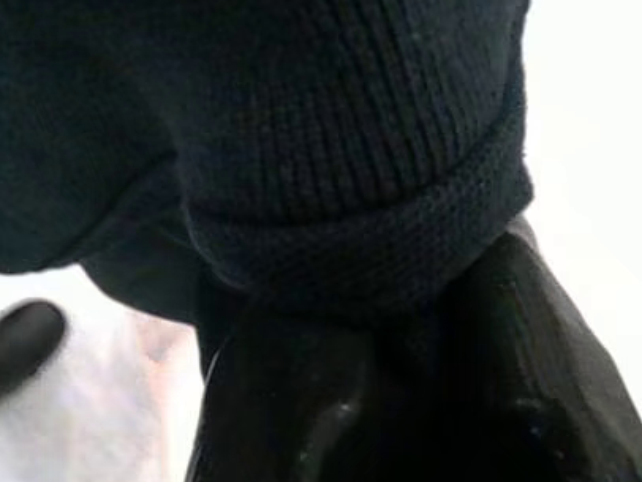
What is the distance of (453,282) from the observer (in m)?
0.065

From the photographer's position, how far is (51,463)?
647 millimetres

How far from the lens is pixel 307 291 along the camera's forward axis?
63 mm

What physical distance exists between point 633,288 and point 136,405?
64.8 cm

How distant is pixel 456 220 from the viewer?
0.199 ft

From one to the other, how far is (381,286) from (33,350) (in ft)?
2.142

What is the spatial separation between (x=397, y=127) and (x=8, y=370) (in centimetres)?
66.3

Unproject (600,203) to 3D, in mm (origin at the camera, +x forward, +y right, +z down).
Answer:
(845, 374, -50)

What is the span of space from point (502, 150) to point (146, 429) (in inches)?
26.63

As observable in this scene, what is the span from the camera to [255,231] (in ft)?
0.202

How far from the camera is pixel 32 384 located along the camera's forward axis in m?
0.658

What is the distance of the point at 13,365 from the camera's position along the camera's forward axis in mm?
626

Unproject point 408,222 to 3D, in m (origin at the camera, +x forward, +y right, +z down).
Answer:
(0.059, 0.008, -0.002)

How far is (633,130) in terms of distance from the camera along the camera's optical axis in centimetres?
86.9

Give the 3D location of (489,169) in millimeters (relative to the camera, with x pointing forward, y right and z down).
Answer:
(60, 16, -7)

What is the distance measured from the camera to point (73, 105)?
0.260 feet
